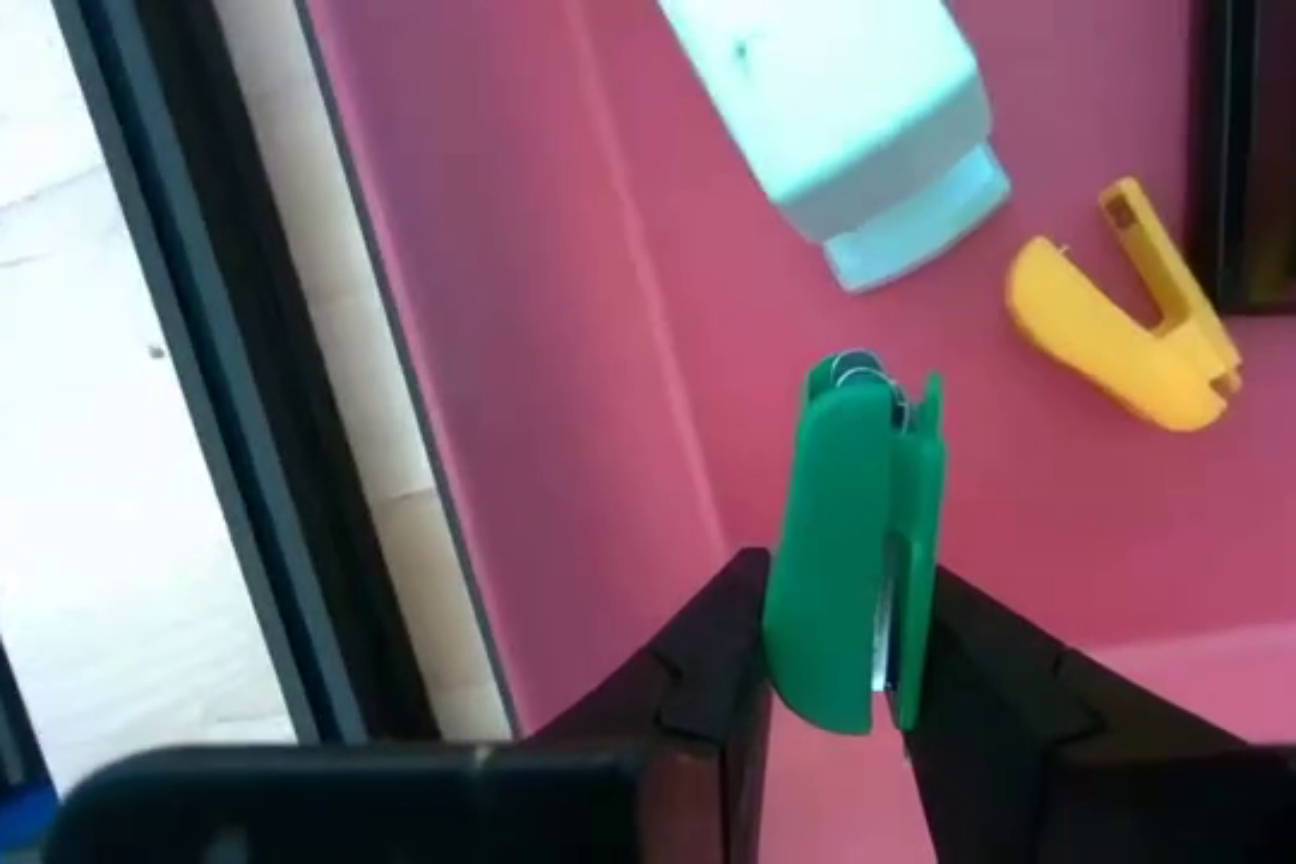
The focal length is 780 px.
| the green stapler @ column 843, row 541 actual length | 4 centimetres |
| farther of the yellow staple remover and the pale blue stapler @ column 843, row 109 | the yellow staple remover |
